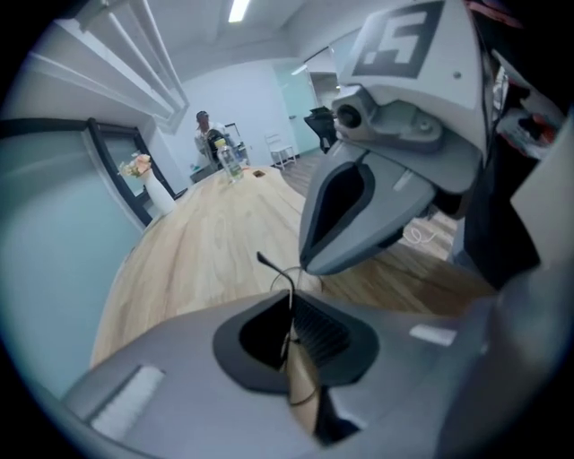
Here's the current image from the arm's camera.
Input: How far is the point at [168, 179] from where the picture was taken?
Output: 58.5 in
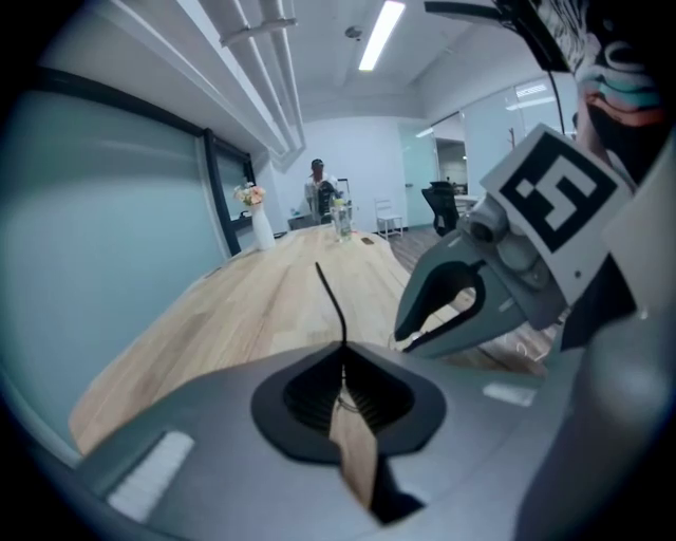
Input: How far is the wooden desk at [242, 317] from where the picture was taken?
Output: 10.8 in
